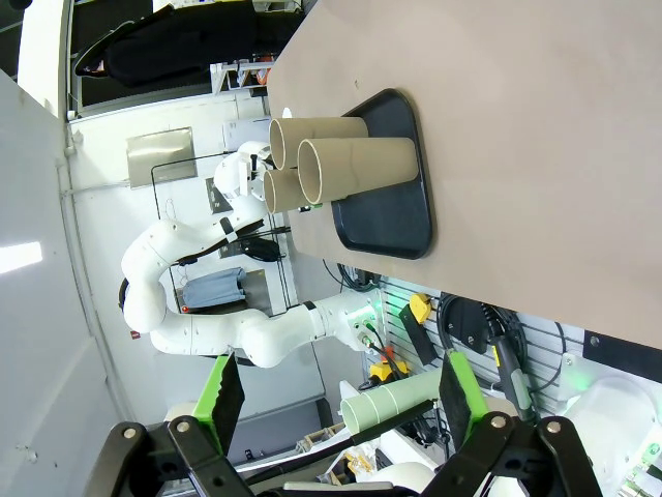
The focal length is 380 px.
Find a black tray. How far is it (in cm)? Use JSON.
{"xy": [387, 222], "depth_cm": 64.4}
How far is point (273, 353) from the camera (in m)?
0.966
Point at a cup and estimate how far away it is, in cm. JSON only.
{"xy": [338, 168], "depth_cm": 45.7}
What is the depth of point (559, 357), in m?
0.507
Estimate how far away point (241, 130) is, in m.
4.167
